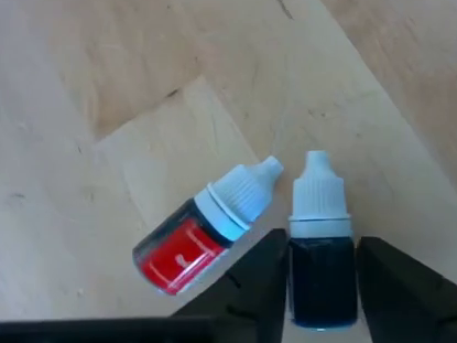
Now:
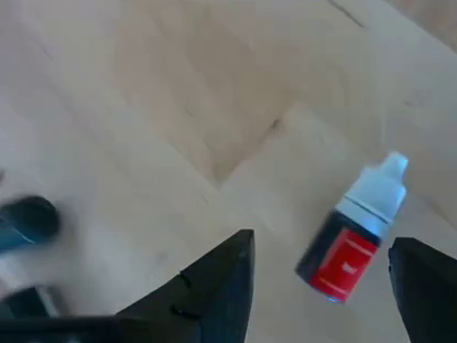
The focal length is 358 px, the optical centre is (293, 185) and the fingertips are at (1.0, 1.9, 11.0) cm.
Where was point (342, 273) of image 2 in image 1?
[174, 265]
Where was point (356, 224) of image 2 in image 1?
[205, 220]
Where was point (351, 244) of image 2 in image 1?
[192, 237]
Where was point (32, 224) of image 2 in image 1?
out of view
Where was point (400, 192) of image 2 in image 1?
[265, 199]
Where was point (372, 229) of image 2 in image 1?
[221, 230]
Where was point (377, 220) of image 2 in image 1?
[228, 221]
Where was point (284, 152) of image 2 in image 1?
[174, 125]
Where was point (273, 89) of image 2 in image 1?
[184, 57]
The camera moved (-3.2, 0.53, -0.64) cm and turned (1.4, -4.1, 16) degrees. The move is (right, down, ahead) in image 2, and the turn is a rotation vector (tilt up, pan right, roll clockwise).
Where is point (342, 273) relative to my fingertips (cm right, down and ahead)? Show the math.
In image 1: (174, 265)
Lens distortion: small
Corrected for the turn = (174, 265) rotated by (-1.4, 4.1, -16) degrees = (228, 298)
Shift in x = 228 - 342 = -114 px
Pixels from centre = 228 - 293 = -65 px
Depth = (focal length * move right - pixels from centre * move ahead) / shift = (358 * (-3.2) - (-65) * (-0.64)) / (-114) = (-1145.6 - 41.6) / (-114) = -1187.2 / (-114) = 10.4 cm
Right of the camera = (x - centre x) * depth / focal length = (342 - 293) * 10.4 / 358 = 1.4 cm
Down from the camera = (y - centre y) * depth / focal length = (273 - 185) * 10.4 / 358 = 2.6 cm
From the fingertips = (right, down, depth) - fingertips = (1.4, 2.6, 10.4) - (1.0, 1.9, 11.0) = (0.4, 0.7, -0.6) cm
Is that point where the fingertips would close? yes
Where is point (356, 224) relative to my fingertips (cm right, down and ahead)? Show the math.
In image 1: (205, 220)
Lens distortion: small
Corrected for the turn = (205, 220) rotated by (-1.4, 4.1, -16) degrees = (245, 247)
Shift in x = 245 - 356 = -111 px
Pixels from centre = 245 - 293 = -48 px
Depth = (focal length * move right - pixels from centre * move ahead) / shift = (358 * (-3.2) - (-48) * (-0.64)) / (-111) = (-1145.6 - 30.72) / (-111) = -1176.32 / (-111) = 10.6 cm
Right of the camera = (x - centre x) * depth / focal length = (356 - 293) * 10.6 / 358 = 1.9 cm
Down from the camera = (y - centre y) * depth / focal length = (224 - 185) * 10.6 / 358 = 1.2 cm
From the fingertips = (right, down, depth) - fingertips = (1.9, 1.2, 10.6) - (1.0, 1.9, 11.0) = (0.9, -0.7, -0.4) cm
Is that point where the fingertips would close? yes
